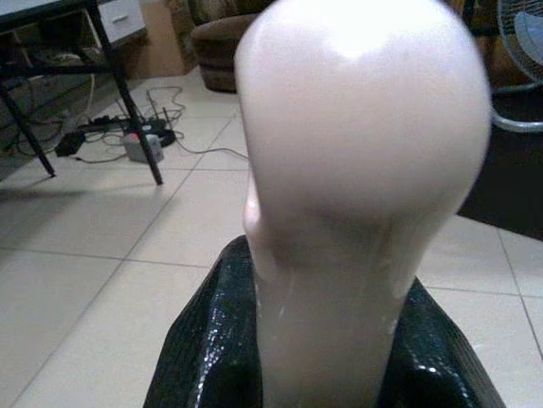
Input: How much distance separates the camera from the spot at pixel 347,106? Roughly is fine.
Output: Judging by eye, the spot at pixel 347,106 is 49mm from the camera.
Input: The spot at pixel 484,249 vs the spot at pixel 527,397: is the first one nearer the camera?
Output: No
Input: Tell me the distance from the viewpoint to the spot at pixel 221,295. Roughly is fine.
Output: From where the picture was taken, the spot at pixel 221,295 is about 62mm away.
